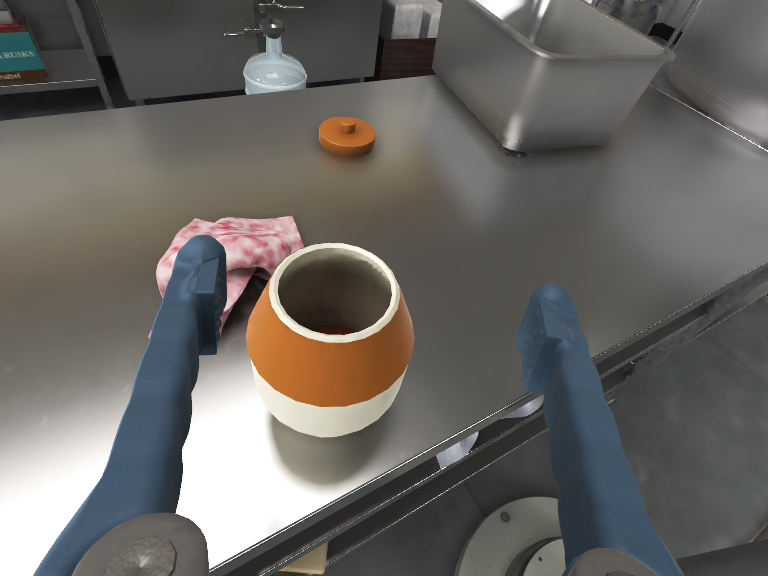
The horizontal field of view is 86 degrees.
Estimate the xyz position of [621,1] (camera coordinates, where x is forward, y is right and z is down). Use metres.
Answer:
(2.900, 1.661, -2.004)

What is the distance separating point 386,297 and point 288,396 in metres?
0.109

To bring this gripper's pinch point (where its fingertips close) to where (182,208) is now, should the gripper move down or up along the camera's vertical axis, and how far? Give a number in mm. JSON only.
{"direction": "up", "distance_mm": 96}

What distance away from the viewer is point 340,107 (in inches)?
27.62

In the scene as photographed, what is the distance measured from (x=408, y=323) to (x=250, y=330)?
0.104 m

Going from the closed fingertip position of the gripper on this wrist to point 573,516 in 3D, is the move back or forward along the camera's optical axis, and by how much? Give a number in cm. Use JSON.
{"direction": "back", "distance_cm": 8.1}

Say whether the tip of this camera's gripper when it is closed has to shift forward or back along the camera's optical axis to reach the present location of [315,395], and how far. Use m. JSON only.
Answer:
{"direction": "forward", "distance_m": 0.073}

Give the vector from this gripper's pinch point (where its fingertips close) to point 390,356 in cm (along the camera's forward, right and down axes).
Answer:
(8.2, 0.6, 4.1)

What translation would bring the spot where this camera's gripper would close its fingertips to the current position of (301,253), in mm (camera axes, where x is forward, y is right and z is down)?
(95, -52, -24)

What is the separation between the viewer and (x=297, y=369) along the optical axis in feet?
0.800

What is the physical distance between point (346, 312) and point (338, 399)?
0.120m

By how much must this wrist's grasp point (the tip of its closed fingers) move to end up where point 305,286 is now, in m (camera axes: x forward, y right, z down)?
(0.152, -0.061, -0.003)

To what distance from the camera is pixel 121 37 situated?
5.657 ft

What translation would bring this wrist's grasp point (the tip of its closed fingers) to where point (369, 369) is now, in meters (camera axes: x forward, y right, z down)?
(0.073, -0.007, 0.047)

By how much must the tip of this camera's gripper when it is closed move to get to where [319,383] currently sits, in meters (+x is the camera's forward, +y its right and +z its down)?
(0.069, -0.036, 0.055)

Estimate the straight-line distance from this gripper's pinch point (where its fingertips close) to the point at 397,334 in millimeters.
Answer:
88

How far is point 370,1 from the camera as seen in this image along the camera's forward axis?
2113mm

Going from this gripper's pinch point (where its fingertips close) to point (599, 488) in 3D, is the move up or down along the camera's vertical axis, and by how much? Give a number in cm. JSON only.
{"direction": "down", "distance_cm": 4.2}

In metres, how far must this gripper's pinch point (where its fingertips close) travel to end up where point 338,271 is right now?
0.149

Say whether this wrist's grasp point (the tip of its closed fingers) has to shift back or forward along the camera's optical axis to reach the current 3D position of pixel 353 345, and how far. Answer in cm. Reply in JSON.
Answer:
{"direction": "forward", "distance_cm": 5.9}
